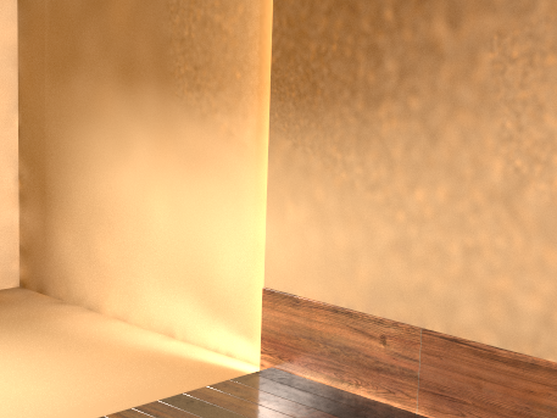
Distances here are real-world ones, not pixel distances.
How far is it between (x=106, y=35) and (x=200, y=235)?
1042 mm

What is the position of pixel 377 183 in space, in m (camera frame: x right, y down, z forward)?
(0.36, -0.09, 3.91)

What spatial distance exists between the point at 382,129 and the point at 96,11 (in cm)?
176

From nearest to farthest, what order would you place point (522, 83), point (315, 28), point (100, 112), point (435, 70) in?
1. point (522, 83)
2. point (435, 70)
3. point (315, 28)
4. point (100, 112)

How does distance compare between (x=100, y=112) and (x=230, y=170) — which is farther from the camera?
(x=100, y=112)

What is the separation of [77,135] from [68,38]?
456 millimetres

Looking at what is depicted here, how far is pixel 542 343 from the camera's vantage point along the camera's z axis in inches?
137

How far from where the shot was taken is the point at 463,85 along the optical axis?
3.61 metres

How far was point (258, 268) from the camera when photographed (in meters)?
4.47

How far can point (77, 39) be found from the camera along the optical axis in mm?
5124

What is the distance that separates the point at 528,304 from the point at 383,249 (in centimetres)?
63

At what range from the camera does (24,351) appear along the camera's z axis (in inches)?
181

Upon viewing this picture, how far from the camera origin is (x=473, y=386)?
368cm

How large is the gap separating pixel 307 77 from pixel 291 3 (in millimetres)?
291

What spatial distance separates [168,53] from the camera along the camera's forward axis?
4.71 m

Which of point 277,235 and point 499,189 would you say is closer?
point 499,189

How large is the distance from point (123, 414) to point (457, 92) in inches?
63.0

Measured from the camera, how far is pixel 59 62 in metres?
5.24

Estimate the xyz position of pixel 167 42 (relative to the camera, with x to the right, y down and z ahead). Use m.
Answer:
(-0.47, -0.72, 4.71)

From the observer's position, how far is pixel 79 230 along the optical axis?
5259mm

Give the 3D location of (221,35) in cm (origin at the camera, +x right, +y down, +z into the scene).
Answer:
(-23, -71, 449)

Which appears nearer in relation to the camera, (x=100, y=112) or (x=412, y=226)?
(x=412, y=226)

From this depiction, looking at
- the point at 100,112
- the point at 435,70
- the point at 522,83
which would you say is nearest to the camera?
the point at 522,83
